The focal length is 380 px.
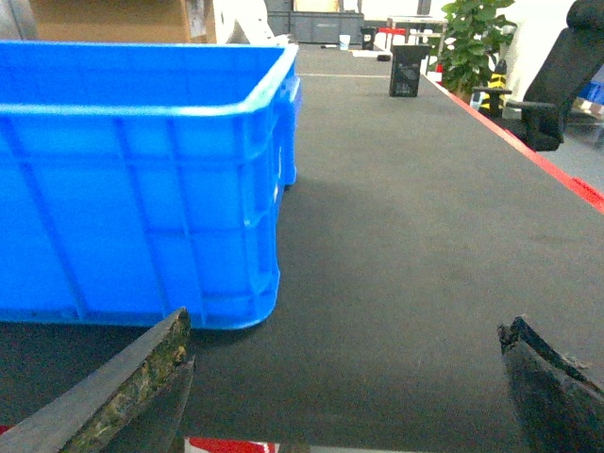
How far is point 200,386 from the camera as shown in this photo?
256mm

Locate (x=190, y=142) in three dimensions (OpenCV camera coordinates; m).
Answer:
(-0.067, -0.051, 0.211)

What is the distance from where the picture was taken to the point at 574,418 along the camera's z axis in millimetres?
75

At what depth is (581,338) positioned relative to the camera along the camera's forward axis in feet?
0.962

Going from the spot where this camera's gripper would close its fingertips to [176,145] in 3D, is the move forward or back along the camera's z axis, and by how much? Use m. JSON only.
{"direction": "forward", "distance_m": 0.111}

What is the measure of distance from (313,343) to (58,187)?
0.654 feet

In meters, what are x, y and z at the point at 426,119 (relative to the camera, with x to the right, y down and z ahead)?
(0.272, -0.267, 0.885)

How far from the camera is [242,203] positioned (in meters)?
0.237

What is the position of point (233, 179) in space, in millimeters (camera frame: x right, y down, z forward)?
(-46, -32, 227)

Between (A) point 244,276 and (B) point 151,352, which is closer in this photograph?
(B) point 151,352

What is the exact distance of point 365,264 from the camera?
37.1 centimetres

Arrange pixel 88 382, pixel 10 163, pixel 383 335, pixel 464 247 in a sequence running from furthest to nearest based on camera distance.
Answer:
1. pixel 464 247
2. pixel 383 335
3. pixel 10 163
4. pixel 88 382

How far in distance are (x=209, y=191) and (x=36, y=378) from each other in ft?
0.581

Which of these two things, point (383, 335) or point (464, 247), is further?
point (464, 247)

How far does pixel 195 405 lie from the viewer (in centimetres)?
24.7

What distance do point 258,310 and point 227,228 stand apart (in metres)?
0.077

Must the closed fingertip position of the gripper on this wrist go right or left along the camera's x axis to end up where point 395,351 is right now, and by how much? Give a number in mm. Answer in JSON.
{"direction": "right", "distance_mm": 55}

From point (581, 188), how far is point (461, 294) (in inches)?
13.53

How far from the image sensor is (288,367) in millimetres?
269

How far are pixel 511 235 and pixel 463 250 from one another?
0.072 metres

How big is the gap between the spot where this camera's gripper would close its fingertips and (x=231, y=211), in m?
0.154

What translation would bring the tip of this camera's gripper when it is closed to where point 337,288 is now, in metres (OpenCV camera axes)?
(0.016, 0.026, 0.239)

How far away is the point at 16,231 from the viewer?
0.805ft

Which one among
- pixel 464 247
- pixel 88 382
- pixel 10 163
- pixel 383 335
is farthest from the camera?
pixel 464 247

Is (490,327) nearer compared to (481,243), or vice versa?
(490,327)

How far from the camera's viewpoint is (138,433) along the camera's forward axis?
75 mm

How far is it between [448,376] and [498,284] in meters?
0.124
